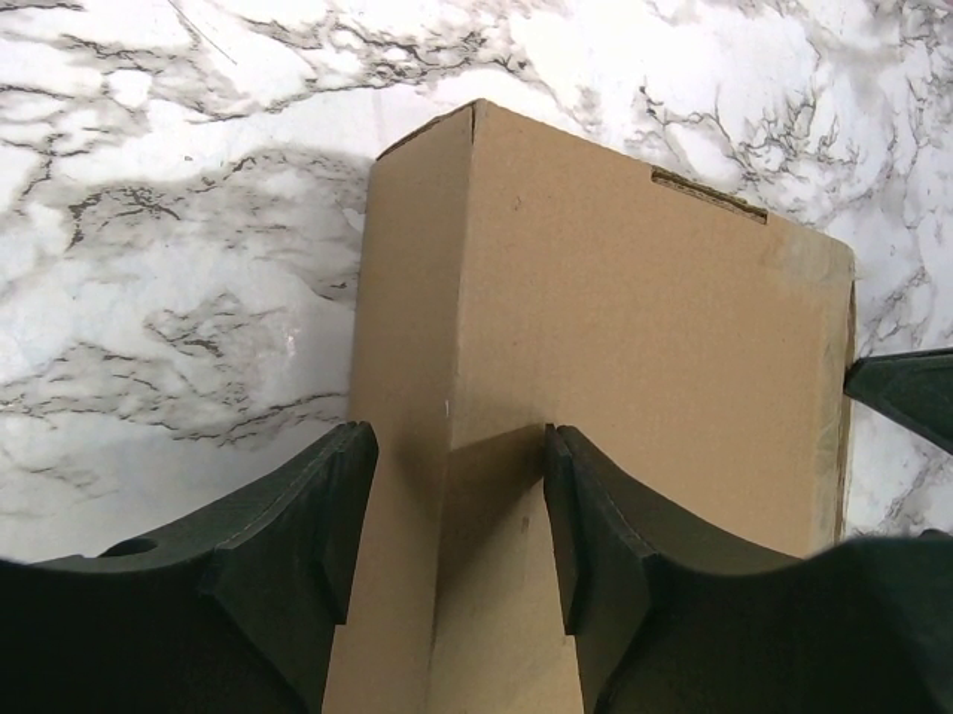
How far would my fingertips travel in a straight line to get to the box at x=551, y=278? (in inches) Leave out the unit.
1.9
